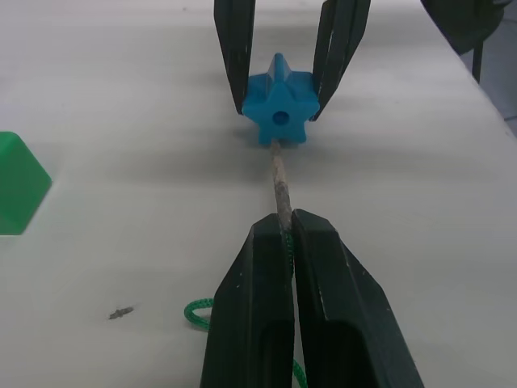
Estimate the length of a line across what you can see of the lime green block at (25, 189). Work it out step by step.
Actual size ≈ 3.2 cm
Edge pixels: (25, 146), (25, 228)
Size in the image = 228 − 146 = 82 px
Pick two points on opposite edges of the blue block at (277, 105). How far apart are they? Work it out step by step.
Actual size ≈ 3.5 cm
Edge pixels: (262, 143), (292, 72)
Size in the image = √((292 − 262)² + (143 − 72)²) = 77 px
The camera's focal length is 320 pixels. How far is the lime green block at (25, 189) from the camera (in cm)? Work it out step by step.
Distance = focal length × actual size / size in the image = 320 × 3.2 / 82 = 12.5 cm
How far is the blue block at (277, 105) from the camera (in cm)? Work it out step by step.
Distance = focal length × actual size / size in the image = 320 × 3.5 / 77 = 14.5 cm
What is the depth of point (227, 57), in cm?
13.4
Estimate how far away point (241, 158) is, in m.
0.15
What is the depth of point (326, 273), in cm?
6.8
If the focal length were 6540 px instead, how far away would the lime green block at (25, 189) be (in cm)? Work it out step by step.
Distance = focal length × actual size / size in the image = 6540 × 3.2 / 82 = 255.2 cm
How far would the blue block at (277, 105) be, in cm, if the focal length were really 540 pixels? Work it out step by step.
Distance = focal length × actual size / size in the image = 540 × 3.5 / 77 = 24.5 cm
